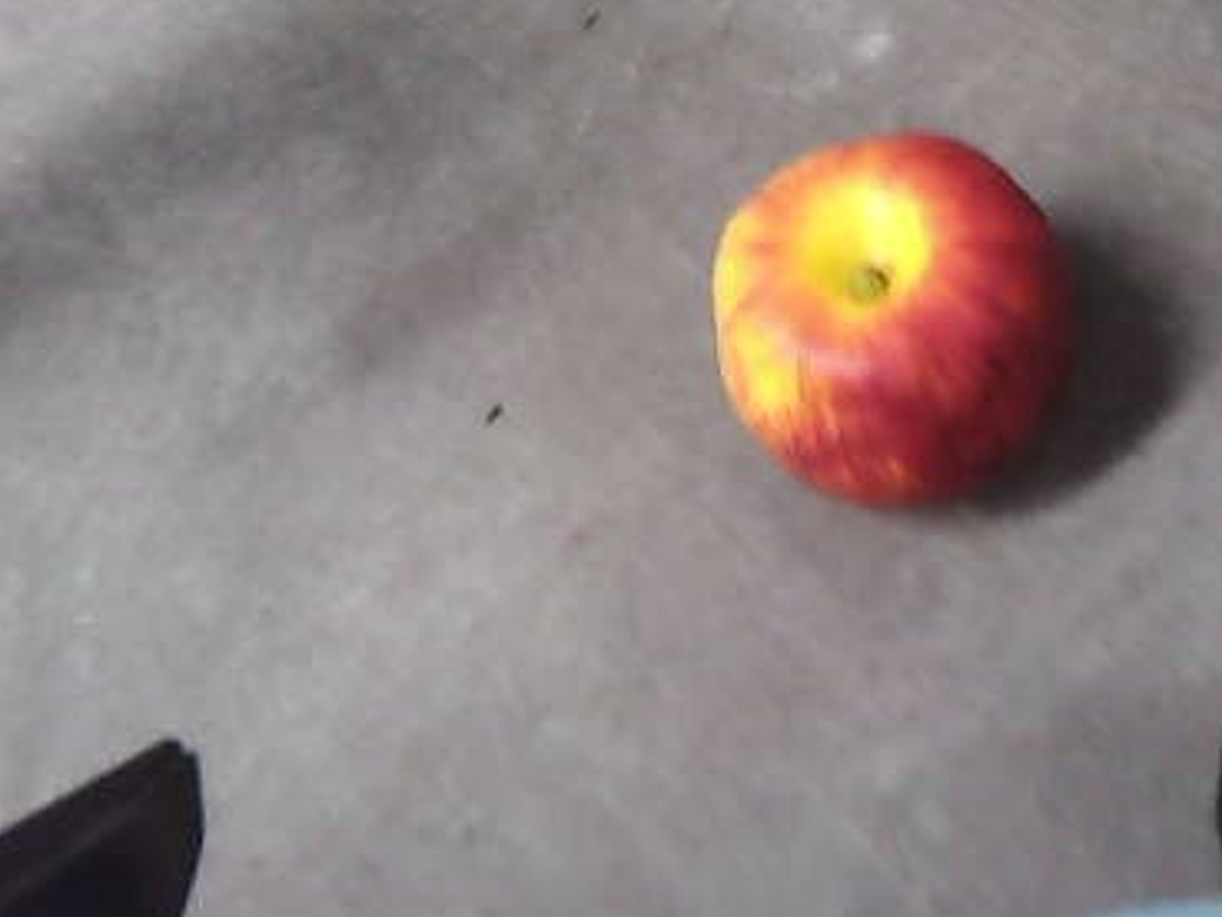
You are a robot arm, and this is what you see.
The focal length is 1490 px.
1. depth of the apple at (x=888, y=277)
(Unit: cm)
28.6cm
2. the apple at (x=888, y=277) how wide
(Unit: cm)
6.8cm
